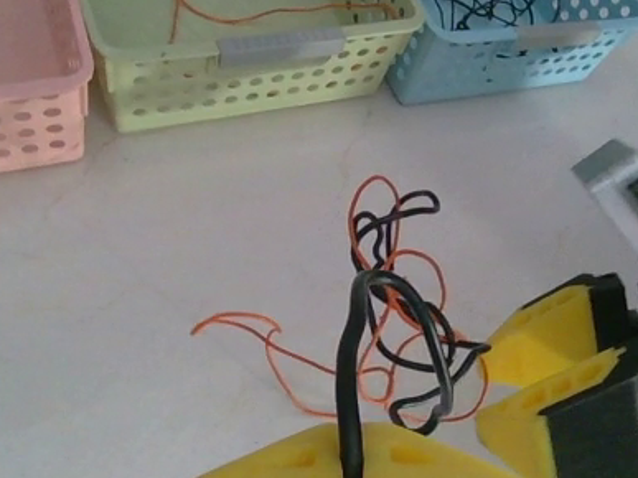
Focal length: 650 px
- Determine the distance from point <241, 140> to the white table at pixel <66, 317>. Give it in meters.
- about 0.159 m
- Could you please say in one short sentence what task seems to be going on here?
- Tangled cables seem to be getting separated and sorted into baskets.
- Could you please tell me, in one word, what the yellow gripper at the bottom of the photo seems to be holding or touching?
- Cable
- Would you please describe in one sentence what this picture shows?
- Tangled orange and black cables lie on a pale surface between yellow gripper parts and a row of pink, pale green and blue plastic baskets.
